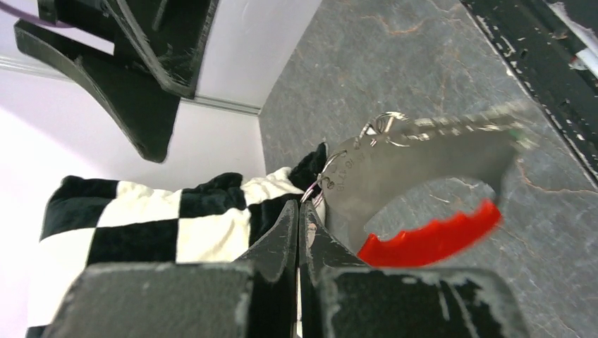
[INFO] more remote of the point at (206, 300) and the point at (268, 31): point at (268, 31)
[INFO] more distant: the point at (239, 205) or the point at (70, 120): point at (70, 120)
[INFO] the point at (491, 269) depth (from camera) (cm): 36.4
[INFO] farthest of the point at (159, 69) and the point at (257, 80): point at (257, 80)
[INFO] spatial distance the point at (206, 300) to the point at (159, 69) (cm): 13.2
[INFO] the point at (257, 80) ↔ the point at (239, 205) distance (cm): 56.1
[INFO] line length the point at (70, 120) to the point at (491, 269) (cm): 100.2
